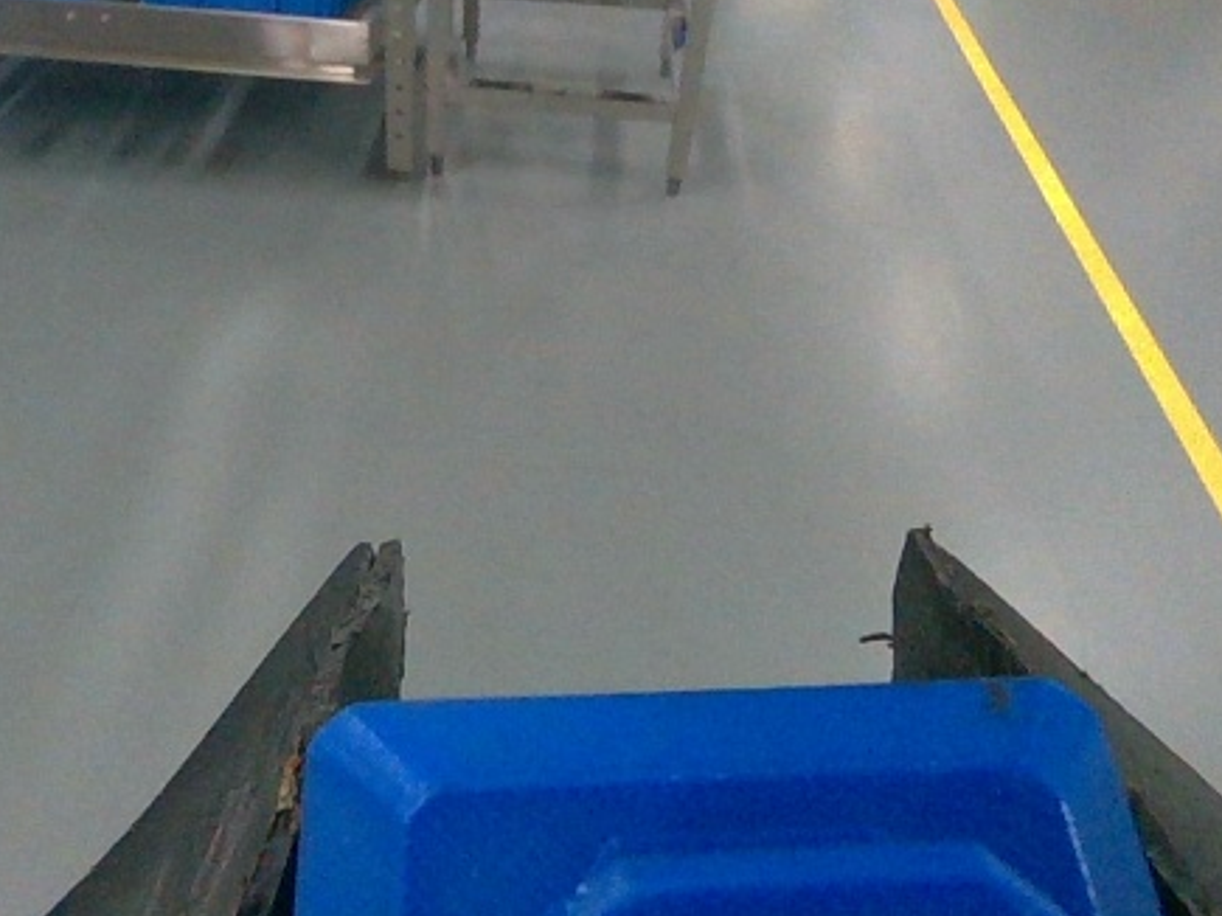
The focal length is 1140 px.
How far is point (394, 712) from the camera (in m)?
0.075
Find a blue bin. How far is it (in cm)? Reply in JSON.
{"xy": [509, 855], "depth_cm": 6.1}
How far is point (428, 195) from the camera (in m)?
2.155
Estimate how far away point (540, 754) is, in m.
0.062
